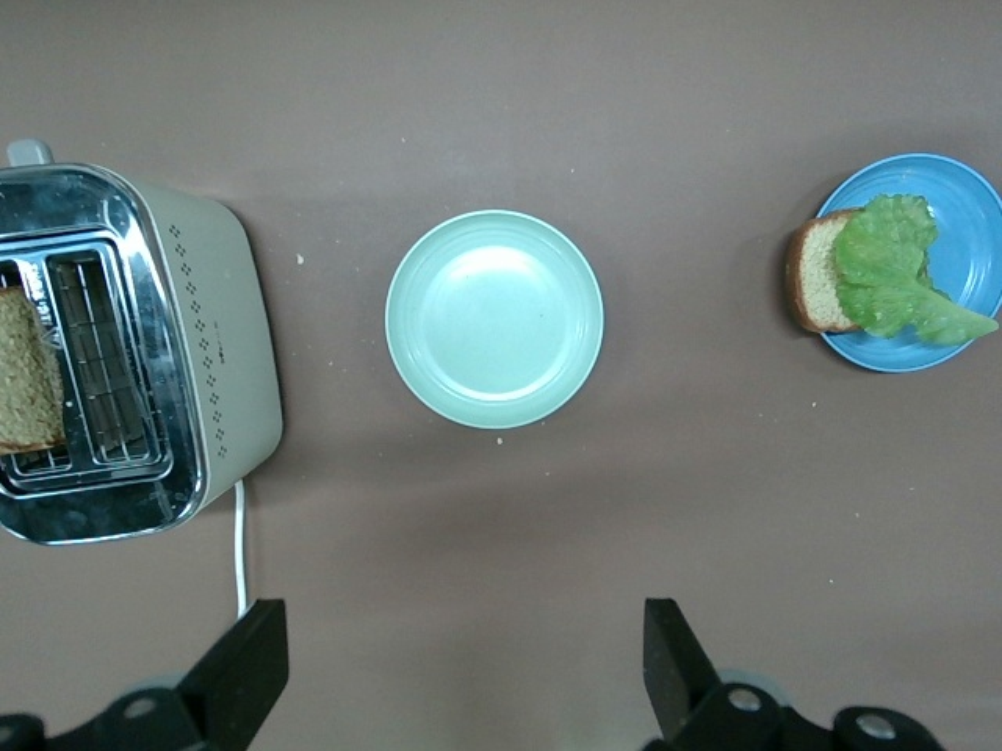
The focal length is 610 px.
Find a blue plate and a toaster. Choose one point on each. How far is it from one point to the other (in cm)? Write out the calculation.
Blue plate: pixel (965, 265), depth ≈ 57.1 cm
Toaster: pixel (136, 274), depth ≈ 38.4 cm
Gap across the image ≈ 67.3 cm
Depth gap = 57.1 − 38.4 = 18.7 cm
Distance = √(gap across the image² + depth gap²) = √(67.3² + 18.7²) = 69.8 cm
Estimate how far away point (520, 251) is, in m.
0.56
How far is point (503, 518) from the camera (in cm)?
60.9
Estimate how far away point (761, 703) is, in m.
0.10
